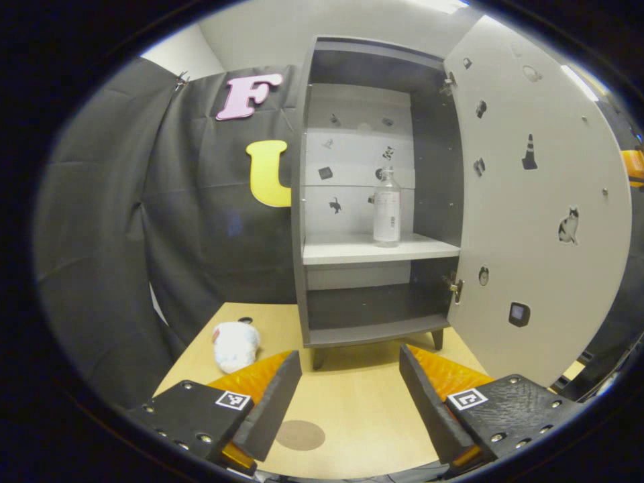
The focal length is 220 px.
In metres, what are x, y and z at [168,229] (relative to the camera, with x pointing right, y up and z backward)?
(-0.655, 0.059, -0.737)

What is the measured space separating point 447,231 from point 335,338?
15.38 inches

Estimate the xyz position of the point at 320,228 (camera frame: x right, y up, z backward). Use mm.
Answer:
(-6, 46, -655)

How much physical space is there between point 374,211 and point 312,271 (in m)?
0.292

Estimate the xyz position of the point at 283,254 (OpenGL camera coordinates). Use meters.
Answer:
(-0.147, -0.055, -0.801)

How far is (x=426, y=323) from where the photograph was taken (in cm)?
42.0

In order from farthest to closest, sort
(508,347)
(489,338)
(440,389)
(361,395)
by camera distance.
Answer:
(361,395) → (489,338) → (508,347) → (440,389)

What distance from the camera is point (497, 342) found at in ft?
0.771

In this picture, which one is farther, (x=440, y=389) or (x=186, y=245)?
(x=186, y=245)

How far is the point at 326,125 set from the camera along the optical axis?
0.594m

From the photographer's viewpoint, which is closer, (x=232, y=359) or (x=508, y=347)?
(x=508, y=347)

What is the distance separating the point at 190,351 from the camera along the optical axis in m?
0.468

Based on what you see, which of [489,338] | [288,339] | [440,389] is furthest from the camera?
[288,339]

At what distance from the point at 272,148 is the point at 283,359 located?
0.812 meters

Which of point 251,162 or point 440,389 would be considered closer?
point 440,389

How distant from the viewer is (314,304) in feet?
1.838

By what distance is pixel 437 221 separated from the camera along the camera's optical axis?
51.5cm

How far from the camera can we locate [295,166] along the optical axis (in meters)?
0.323

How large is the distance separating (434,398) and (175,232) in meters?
0.965

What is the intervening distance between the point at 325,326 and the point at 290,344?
195 mm

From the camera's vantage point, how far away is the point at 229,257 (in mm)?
793

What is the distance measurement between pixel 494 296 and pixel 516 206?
0.177m

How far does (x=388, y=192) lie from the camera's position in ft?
1.398
